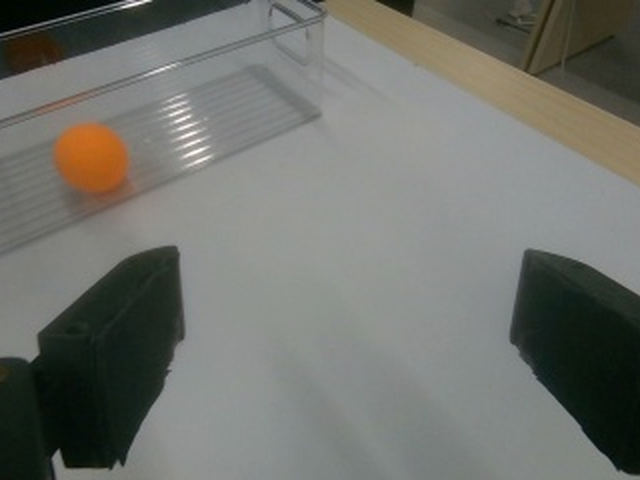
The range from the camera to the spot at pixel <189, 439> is 7.0 inches.
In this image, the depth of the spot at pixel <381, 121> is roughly 12.6 inches.
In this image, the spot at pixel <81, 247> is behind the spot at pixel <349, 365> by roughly 1.7 inches.
